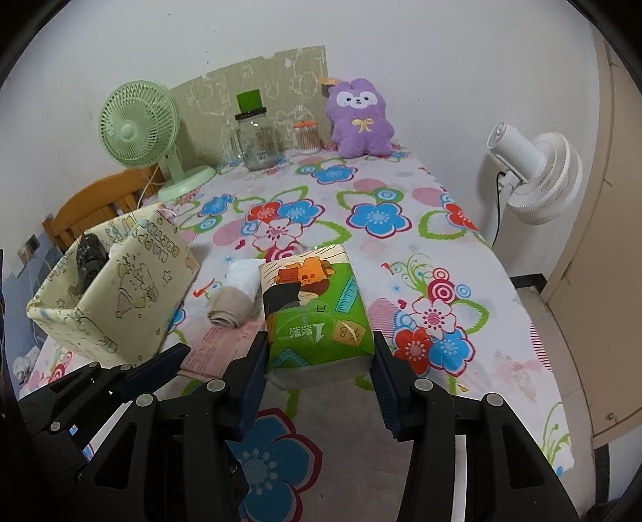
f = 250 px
how far is point (400,362) from point (170,403) in real life
Answer:
I get 0.090 meters.
In three-dimensional space, how far apart are point (185,251) and point (329,187)?
Answer:
They're about 0.243 meters apart.
Distance of point (153,333) relative to point (290,386)?
Answer:
~0.165 meters
What's the depth to point (153,333)?
Answer:
0.193 meters, roughly.
